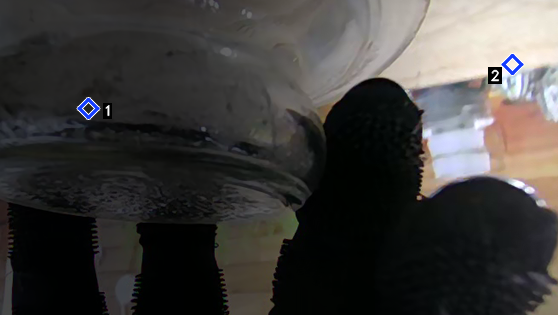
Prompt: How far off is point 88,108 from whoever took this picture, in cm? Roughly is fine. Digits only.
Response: 7

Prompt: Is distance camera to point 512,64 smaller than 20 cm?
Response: No

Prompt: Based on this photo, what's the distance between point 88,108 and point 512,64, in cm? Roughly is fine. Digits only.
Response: 32

